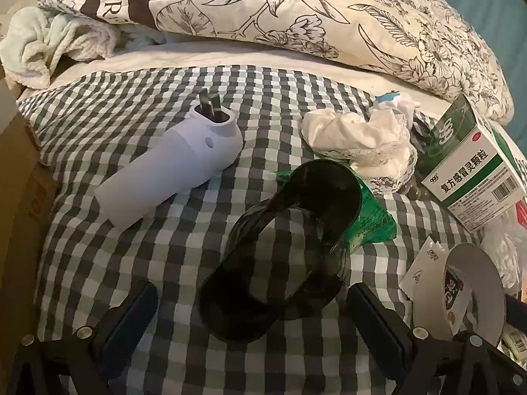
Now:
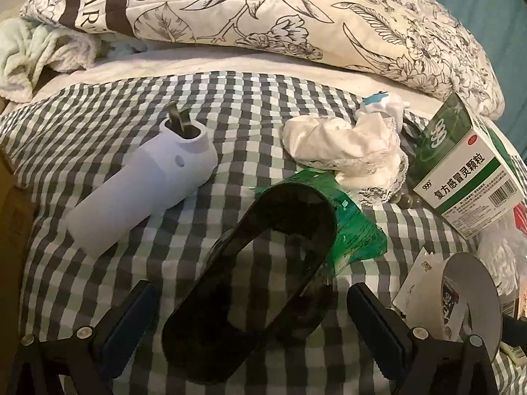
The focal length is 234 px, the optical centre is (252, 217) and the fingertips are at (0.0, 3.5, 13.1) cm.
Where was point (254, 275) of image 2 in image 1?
[276, 249]
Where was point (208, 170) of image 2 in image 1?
[234, 153]
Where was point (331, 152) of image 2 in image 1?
[347, 142]
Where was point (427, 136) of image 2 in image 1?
[435, 135]
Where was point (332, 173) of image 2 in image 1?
[347, 162]
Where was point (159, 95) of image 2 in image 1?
[182, 85]
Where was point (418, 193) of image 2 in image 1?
[426, 186]
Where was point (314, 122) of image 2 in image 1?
[331, 116]
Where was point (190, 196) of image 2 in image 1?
[215, 177]
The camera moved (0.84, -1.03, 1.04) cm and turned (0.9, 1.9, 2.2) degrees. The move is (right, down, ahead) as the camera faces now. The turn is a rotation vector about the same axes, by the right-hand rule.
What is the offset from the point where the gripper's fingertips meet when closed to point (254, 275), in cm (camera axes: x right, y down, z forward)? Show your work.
Match in image 1: (276, 249)
Lens distortion: small
Corrected for the turn = (276, 249) rotated by (-0.9, -1.9, -2.2) degrees = (270, 252)
Disparity in y = 252 − 275 = -23 px
Pixels from centre = 252 − 217 = 35 px
Depth = (focal length × move down − pixels from centre × move ahead) ÷ disparity = (234 × (-1.03) − 35 × 1.04) ÷ (-23) = (-241.02 − 36.4) ÷ (-23) = -277.42 ÷ (-23) = 12.1 cm
Right of the camera = (x − centre x) × depth ÷ focal length = (254 − 252) × 12.1 ÷ 234 = 0.1 cm
Down from the camera = (y − centre y) × depth ÷ focal length = (275 − 217) × 12.1 ÷ 234 = 3.0 cm
Offset = (right, down, depth) − fingertips = (0.1, 3.0, 12.1) − (0.0, 3.5, 13.1) = (0.1, -0.5, -1.0) cm
Would the fingertips close on that exact spot? yes
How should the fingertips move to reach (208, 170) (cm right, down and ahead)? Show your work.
Match in image 1: (234, 153)
Lens distortion: small
Corrected for the turn = (234, 153) rotated by (-0.9, -1.9, -2.2) degrees = (224, 158)
Disparity in x = 224 − 208 = 16 px
Pixels from centre = 224 − 252 = -28 px
Depth = (focal length × move right − pixels from centre × move ahead) ÷ disparity = (234 × 0.84 − (-28) × 1.04) ÷ 16 = (196.56 − (-29.12)) ÷ 16 = 225.68 ÷ 16 = 14.1 cm
Right of the camera = (x − centre x) × depth ÷ focal length = (208 − 252) × 14.1 ÷ 234 = -2.7 cm
Down from the camera = (y − centre y) × depth ÷ focal length = (170 − 217) × 14.1 ÷ 234 = -2.8 cm
Offset = (right, down, depth) − fingertips = (-2.7, -2.8, 14.1) − (0.0, 3.5, 13.1) = (-2.7, -6.3, 1.0) cm
Would the fingertips close on that exact spot? no
